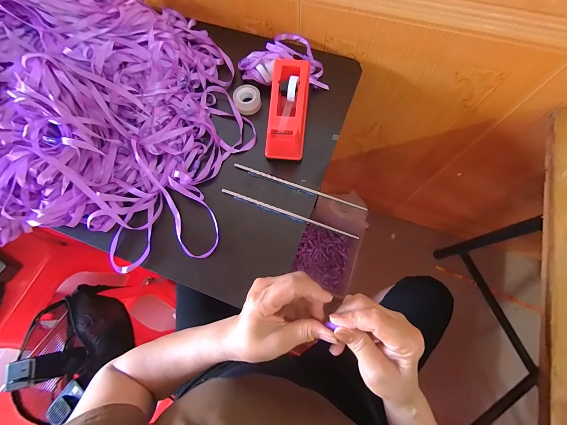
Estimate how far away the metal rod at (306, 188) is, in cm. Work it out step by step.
Edges: (234, 165), (368, 210)
Actual size ≈ 22.7 cm
Size in the image = √((368 − 234)² + (210 − 165)²) = 141 px
Focal length ≈ 250 px
Distance = focal length × actual size / size in the image = 250 × 22.7 / 141 = 40.2 cm
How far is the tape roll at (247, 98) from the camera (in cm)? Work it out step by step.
Edges: (246, 84), (246, 115)
Actual size ≈ 5.7 cm
Size in the image = 115 − 84 = 31 px
Distance = focal length × actual size / size in the image = 250 × 5.7 / 31 = 46.0 cm
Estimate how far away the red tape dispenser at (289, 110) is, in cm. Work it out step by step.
Edges: (292, 59), (283, 159)
Actual size ≈ 16.5 cm
Size in the image = √((292 − 283)² + (159 − 59)²) = 100 px
Distance = focal length × actual size / size in the image = 250 × 16.5 / 100 = 41.2 cm
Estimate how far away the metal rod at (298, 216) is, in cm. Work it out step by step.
Edges: (221, 190), (359, 239)
Actual size ≈ 22.9 cm
Size in the image = √((359 − 221)² + (239 − 190)²) = 146 px
Distance = focal length × actual size / size in the image = 250 × 22.9 / 146 = 39.2 cm
